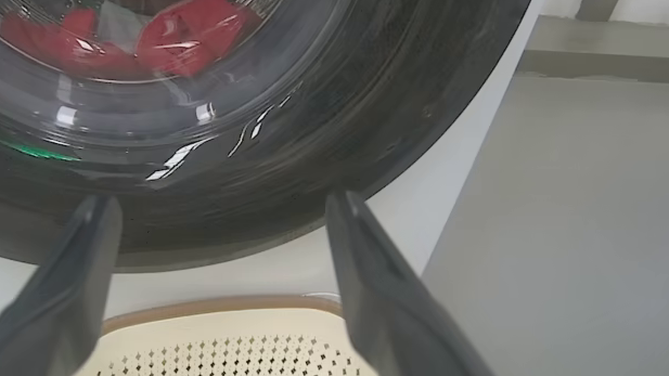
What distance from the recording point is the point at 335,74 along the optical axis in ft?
1.177

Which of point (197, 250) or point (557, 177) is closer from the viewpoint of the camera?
point (197, 250)

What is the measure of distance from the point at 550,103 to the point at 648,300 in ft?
1.787

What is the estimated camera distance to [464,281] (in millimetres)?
800

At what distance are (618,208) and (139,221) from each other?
2.930 feet

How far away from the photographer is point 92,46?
1.314ft

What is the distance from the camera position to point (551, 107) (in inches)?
49.63

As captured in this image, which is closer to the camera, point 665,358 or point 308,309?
point 308,309

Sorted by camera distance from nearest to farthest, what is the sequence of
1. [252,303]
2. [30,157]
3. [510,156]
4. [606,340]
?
[30,157] → [252,303] → [606,340] → [510,156]

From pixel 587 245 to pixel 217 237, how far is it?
71.0cm

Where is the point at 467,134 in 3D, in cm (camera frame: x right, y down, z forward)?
(10.6, -4.4, 46.1)

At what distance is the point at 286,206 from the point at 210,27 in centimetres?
16.3

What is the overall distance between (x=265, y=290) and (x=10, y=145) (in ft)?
0.929

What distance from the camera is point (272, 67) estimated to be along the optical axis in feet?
1.264

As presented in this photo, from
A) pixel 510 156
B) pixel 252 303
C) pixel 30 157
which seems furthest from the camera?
pixel 510 156

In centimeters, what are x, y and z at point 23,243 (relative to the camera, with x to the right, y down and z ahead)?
(-22.4, 4.3, 35.5)

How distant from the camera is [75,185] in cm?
34.5

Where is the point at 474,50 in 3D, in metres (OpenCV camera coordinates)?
(0.086, -0.086, 0.347)

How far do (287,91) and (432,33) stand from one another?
0.347ft

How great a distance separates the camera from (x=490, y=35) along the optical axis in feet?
1.124

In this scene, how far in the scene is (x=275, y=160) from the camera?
0.373 m

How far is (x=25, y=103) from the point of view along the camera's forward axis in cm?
34.7

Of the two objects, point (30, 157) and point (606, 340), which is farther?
point (606, 340)
